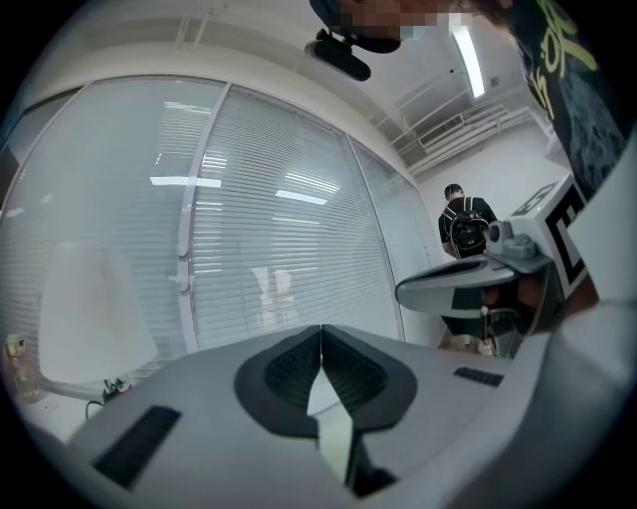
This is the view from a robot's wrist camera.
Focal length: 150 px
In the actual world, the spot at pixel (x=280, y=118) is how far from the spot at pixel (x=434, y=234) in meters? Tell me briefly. roughly 2.28 metres
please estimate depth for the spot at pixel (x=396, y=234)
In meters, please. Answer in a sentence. The spot at pixel (x=396, y=234) sits about 1.05 metres away.
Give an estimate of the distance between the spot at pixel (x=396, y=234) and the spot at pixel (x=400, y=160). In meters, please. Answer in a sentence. I get 1.72 metres.
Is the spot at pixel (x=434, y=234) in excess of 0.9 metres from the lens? yes
